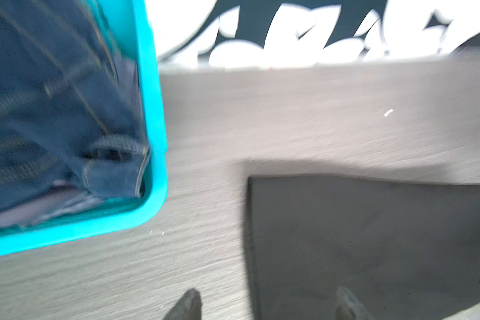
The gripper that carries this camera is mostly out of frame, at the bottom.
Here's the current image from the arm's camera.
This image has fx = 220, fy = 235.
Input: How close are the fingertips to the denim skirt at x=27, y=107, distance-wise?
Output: Approximately 31.1 centimetres.
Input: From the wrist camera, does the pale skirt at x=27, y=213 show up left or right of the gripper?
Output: Pretty sure it's left.
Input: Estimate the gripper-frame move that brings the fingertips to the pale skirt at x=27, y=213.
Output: It's 22.2 centimetres to the left, 3.5 centimetres down and 11.3 centimetres forward.
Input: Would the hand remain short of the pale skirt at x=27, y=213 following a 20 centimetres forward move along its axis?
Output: no
